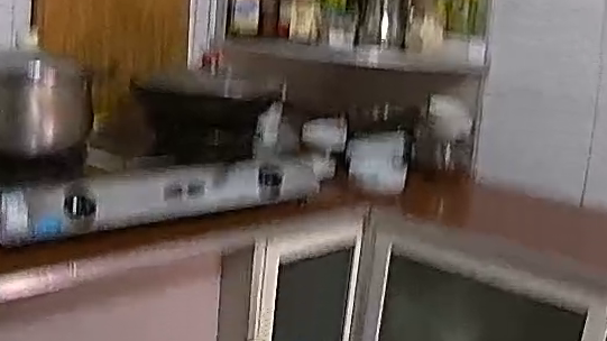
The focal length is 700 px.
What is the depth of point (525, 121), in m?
1.78
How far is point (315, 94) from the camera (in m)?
2.04
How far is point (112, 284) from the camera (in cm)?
110.4
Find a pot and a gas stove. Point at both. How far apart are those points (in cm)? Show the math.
Pot: at (21, 103), depth ≈ 107.3 cm
Gas stove: at (102, 190), depth ≈ 108.1 cm
Gap in the image plane ≈ 19.6 cm
Depth gap = 108.1 − 107.3 = 0.8 cm
Straight-line distance = √(gap in the image plane² + depth gap²) = √(19.6² + 0.8²) = 19.6 cm
